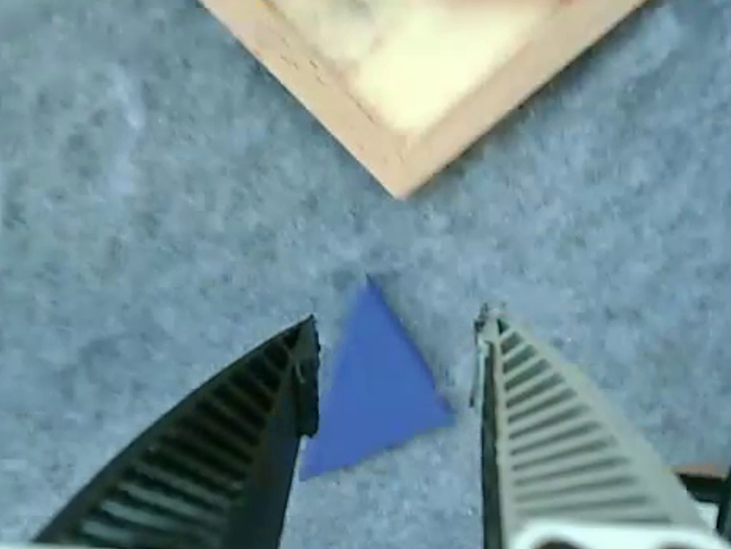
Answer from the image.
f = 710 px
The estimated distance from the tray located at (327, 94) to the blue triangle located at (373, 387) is 0.076 meters.
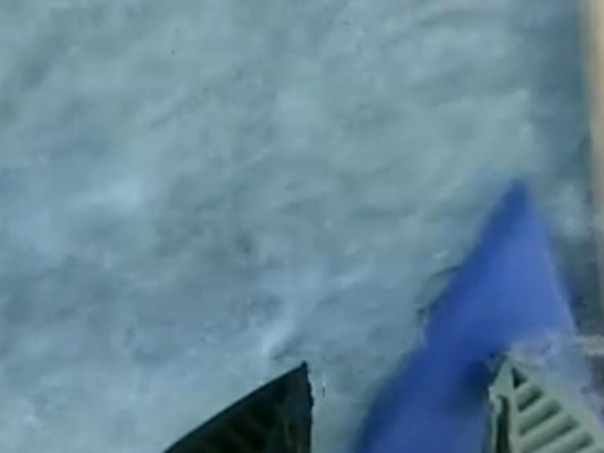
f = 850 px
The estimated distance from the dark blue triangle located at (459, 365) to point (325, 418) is 0.025 meters.
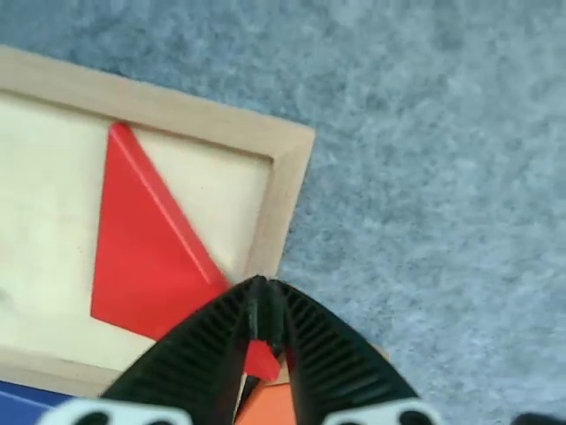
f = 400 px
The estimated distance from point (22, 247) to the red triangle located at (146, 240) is 0.046 meters.
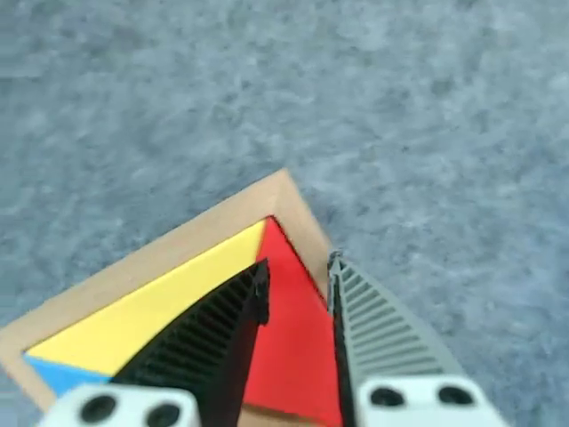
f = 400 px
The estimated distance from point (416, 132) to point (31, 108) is 0.118 meters.
